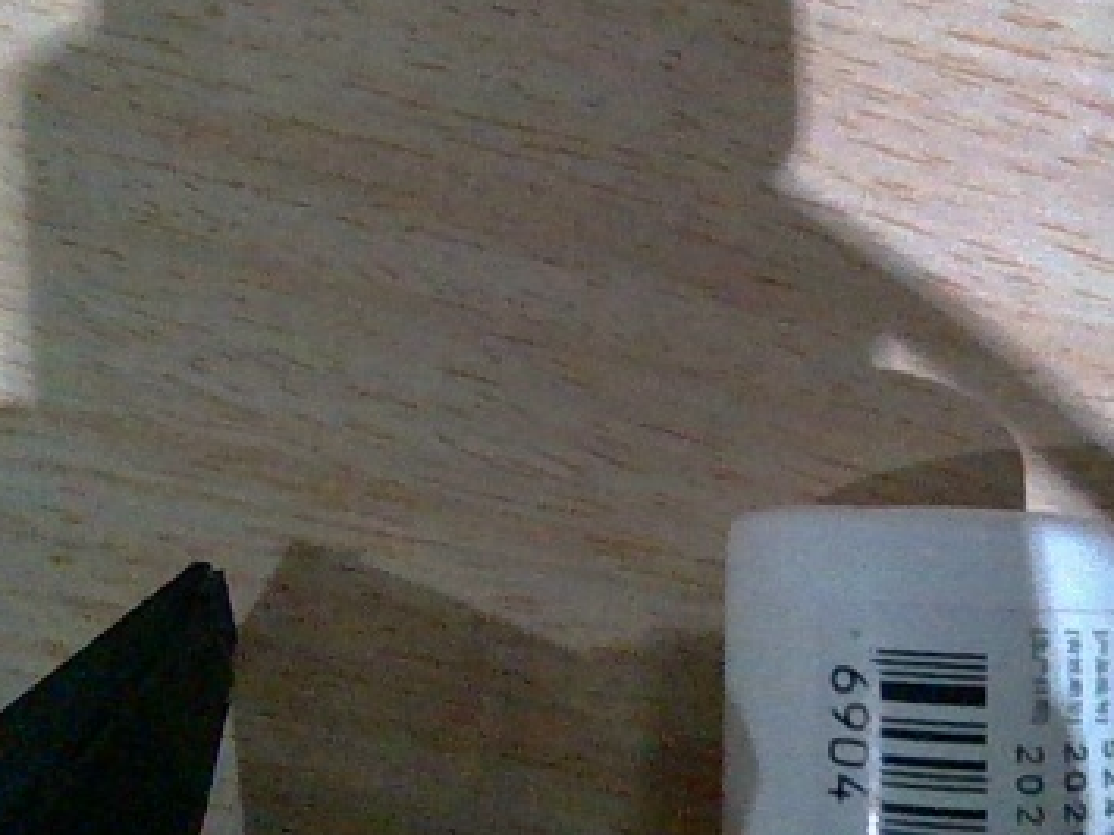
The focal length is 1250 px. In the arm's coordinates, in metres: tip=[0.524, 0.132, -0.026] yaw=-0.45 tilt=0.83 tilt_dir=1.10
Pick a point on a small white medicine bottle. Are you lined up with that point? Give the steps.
Small white medicine bottle: at (930, 795)
Where the gripper would land if it went straight down: (729, 615)
Error right in the image ≈ 0.012 m
Error up in the image ≈ -0.013 m
Image right, in the arm's axes = (cos(yaw), sin(yaw)) = (cos(-0.45), sin(-0.45)) = (0.900, -0.435)
Image up, in the arm's axes = (-sin(yaw), cos(yaw)) = (0.435, 0.900)
Move = error right × image right + error up × image up = 0.012 × (0.900, -0.435) + (-0.013) × (0.435, 0.900) = (0.005, -0.017) m
Goal = tip + move = (0.524, 0.132) + (0.005, -0.017) = (0.529, 0.115) m
Distance to move = √(0.005² + (-0.017)²) = 0.018 m
Lined up (within 0.02 m)? 0.018 < 0.02, so yes
